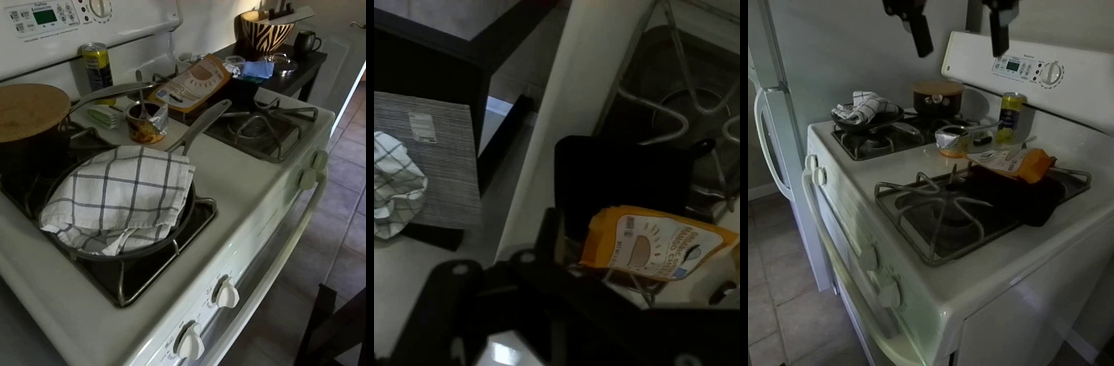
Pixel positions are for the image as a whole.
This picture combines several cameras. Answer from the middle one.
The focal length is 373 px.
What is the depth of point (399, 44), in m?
0.628
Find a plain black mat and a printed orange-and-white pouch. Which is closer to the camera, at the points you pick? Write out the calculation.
Plain black mat: at (621, 175), depth: about 45.3 cm
Printed orange-and-white pouch: at (654, 244), depth: about 51.1 cm
Compare the depths: 45.3 < 51.1
Closer to the camera: plain black mat
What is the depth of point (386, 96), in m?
0.691
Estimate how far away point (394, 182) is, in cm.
80.0
